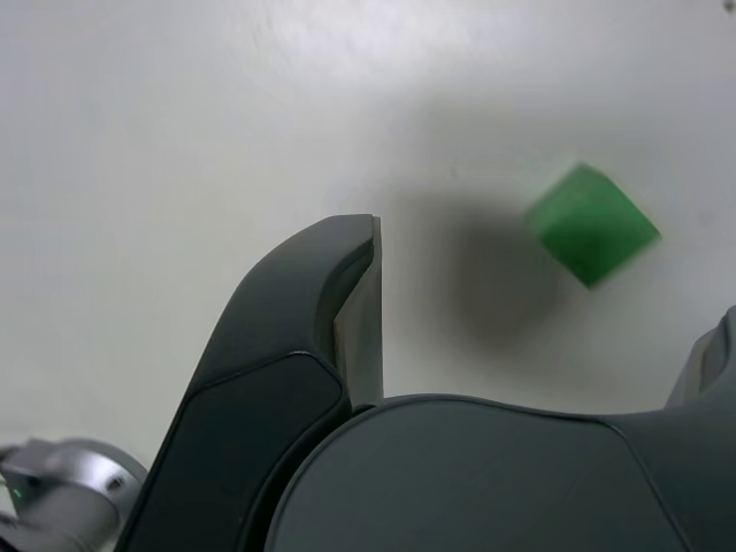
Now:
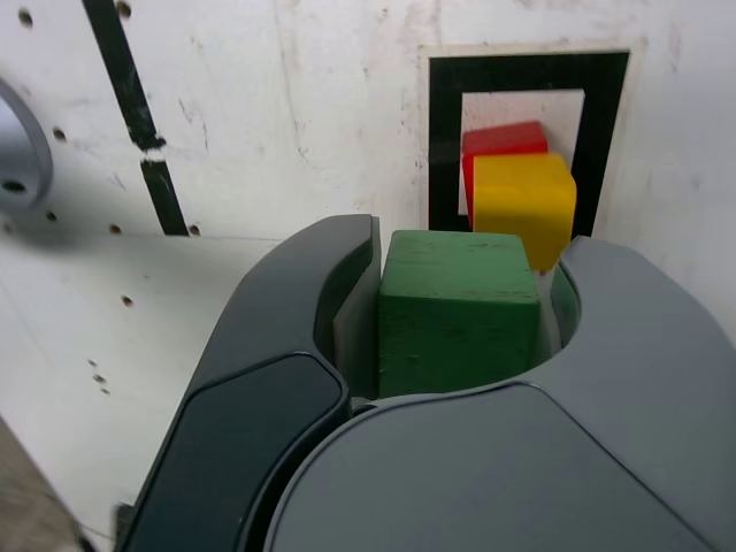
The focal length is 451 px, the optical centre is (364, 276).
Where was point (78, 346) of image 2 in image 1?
out of view
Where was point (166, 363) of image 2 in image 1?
out of view
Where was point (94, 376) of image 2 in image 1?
out of view
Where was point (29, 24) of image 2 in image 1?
hidden
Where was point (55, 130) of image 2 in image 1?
hidden
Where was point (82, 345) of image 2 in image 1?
out of view
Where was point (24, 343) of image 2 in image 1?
out of view
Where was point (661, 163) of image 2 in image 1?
out of view
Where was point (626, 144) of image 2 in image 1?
out of view
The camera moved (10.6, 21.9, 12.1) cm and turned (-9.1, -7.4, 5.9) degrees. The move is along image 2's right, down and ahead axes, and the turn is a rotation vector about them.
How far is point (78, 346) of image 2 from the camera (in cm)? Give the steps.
Match in image 1: out of view, so can't triangulate
Depth ≈ 40.1 cm
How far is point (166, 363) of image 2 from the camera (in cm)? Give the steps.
Match in image 1: out of view, so can't triangulate
Depth ≈ 39.3 cm
